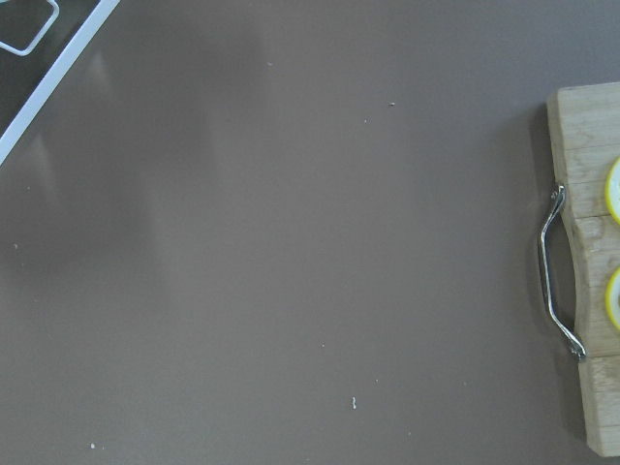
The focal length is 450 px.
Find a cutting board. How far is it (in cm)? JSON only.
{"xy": [585, 165], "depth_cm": 29.2}
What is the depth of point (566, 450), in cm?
30.3
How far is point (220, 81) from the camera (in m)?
0.325
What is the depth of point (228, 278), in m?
0.321
